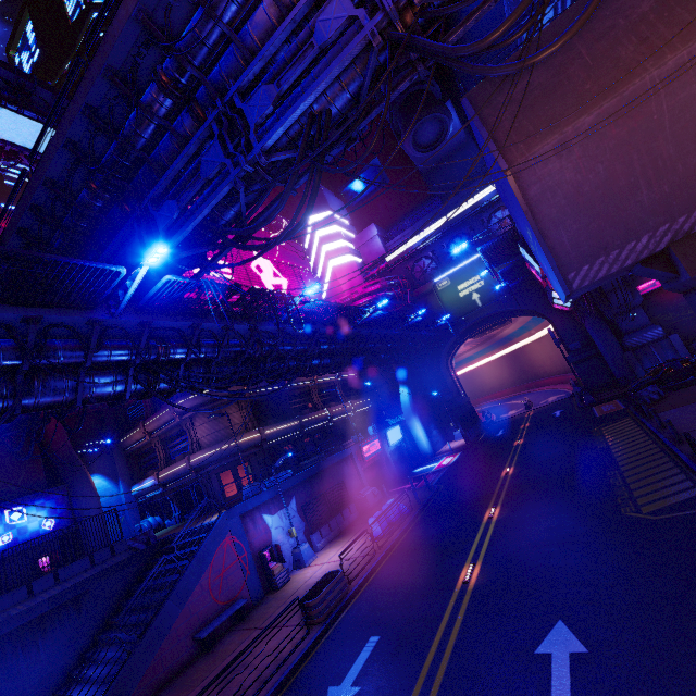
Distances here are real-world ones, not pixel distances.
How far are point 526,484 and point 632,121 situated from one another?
16492 mm

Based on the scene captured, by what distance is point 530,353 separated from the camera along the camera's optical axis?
59562mm

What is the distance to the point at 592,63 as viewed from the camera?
856 centimetres

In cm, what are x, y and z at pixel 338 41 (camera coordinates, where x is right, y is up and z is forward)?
(-24, 784, 891)

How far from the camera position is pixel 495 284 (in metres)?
39.0

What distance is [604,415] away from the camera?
25.5 meters

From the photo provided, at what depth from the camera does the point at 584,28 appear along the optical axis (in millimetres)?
8625

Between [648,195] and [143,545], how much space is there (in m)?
28.5

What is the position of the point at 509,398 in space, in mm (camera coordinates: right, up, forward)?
(29642, -9282, 63875)

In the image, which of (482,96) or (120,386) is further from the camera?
(120,386)

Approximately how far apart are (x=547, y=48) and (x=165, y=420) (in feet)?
105

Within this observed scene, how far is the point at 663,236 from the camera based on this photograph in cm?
1030

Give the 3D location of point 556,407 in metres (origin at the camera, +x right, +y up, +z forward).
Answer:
(21.90, -6.23, 36.59)

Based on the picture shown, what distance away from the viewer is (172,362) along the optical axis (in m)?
14.4

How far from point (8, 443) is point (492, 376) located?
7213cm

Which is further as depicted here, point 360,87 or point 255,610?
point 255,610

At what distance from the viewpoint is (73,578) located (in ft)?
56.9

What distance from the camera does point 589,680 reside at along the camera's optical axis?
691 cm

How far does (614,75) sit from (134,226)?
1525 cm

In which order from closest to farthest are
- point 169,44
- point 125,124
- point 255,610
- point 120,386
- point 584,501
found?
point 169,44 → point 125,124 → point 120,386 → point 584,501 → point 255,610

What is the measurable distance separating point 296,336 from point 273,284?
66.2 ft

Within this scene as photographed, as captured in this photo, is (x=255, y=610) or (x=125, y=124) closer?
(x=125, y=124)

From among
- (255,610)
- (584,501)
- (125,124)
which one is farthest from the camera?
(255,610)
